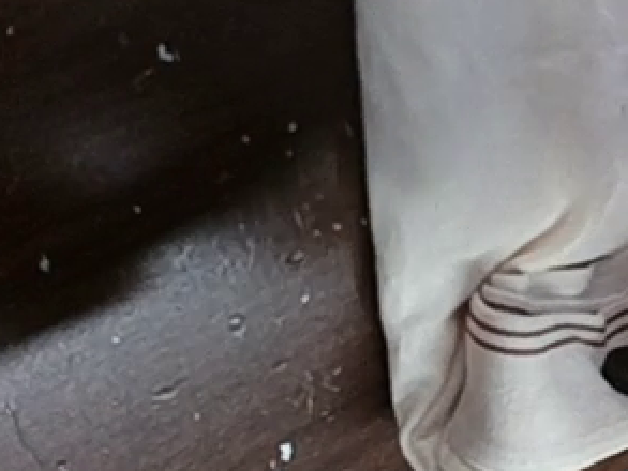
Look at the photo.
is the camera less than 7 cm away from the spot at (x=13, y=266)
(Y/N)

N

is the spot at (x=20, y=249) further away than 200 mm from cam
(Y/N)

N

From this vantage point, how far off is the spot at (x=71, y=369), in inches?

Depth: 4.9 in.

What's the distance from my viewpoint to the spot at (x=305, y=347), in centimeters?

That's 14.9 cm.

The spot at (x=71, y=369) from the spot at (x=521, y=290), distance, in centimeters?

9.4 cm

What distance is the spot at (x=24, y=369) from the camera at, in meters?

Roughly 0.120 m from the viewpoint.

